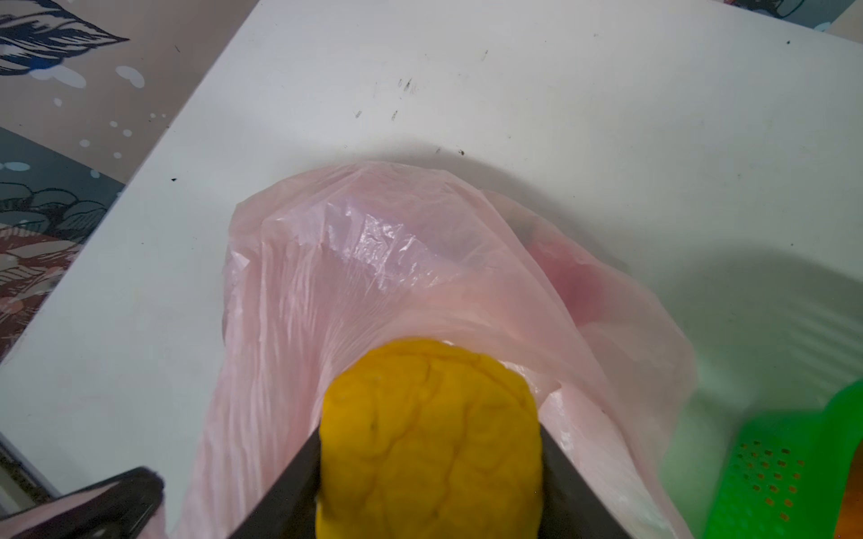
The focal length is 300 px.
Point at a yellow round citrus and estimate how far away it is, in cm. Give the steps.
Location: (430, 448)
Endpoints: (321, 438), (540, 438)
Span in the image = 540 − 321 = 219 px
Physical span ≈ 5.4 cm
Distance = focal length × physical span / span in the image = 300 × 5.4 / 219 = 7.4 cm
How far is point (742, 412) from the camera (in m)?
0.23
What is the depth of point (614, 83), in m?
0.31
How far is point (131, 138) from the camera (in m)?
0.39
